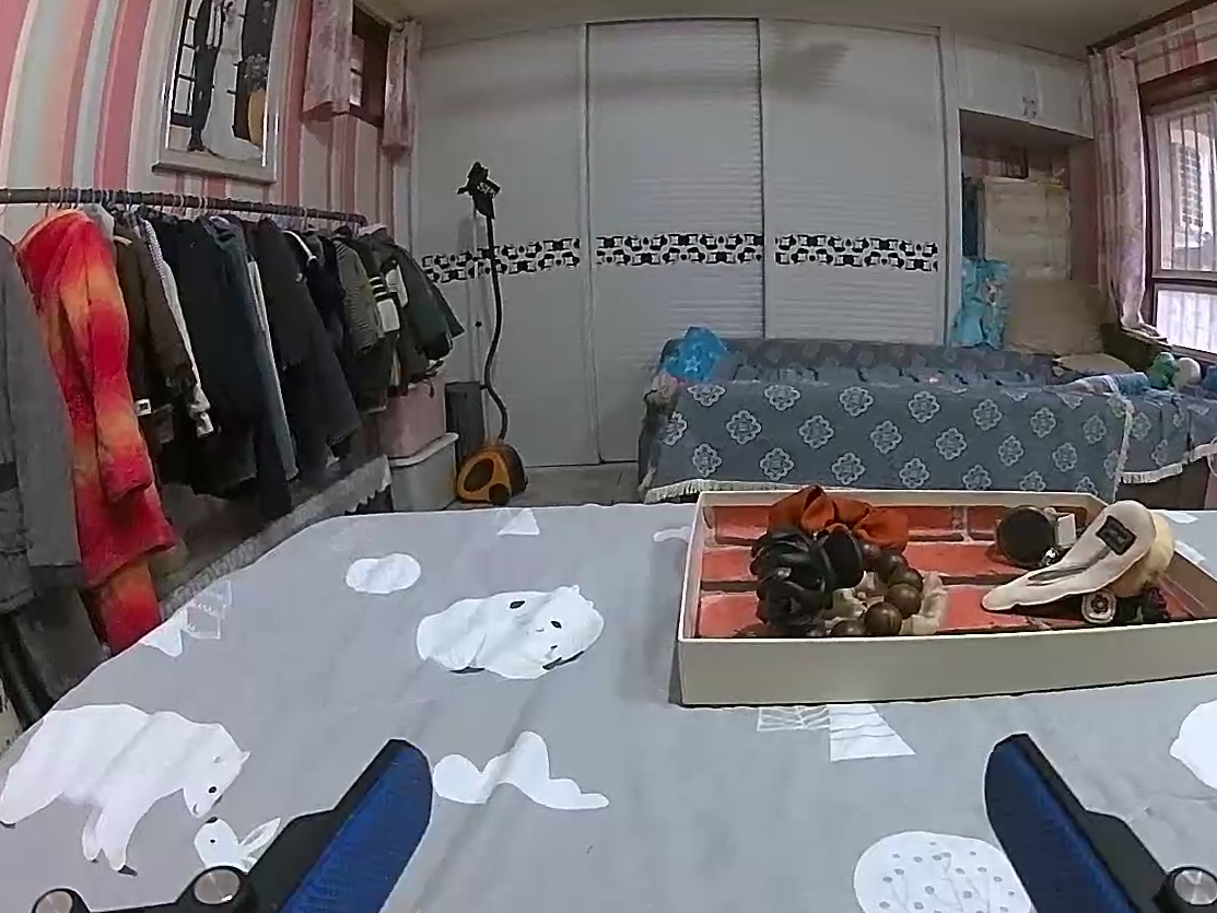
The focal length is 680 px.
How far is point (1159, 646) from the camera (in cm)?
29.2
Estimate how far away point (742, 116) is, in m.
3.04
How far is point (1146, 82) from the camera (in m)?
2.31
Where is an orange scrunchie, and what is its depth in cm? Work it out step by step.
Position in the image: (810, 499)
Opposite edges: (775, 503), (906, 528)
Size in the image = √((906 - 775)² + (528 - 503)²) = 133 px
Actual size ≈ 9.2 cm
Distance = focal length · actual size / size in the image = 680 · 9.2 / 133 = 47.0 cm
